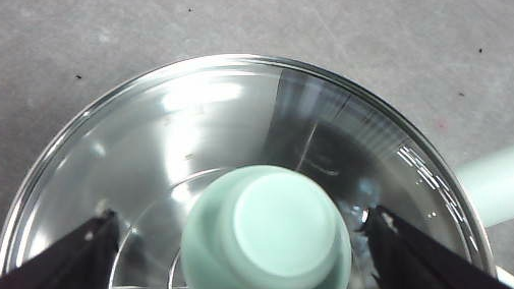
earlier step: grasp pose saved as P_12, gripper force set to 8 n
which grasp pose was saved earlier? P_12
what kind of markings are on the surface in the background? small dark specks
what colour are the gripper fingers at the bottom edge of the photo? the gripper fingers are black.
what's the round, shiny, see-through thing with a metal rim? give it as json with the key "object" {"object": "glass pot lid"}
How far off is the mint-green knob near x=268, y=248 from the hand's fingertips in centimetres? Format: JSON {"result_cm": 1.3}
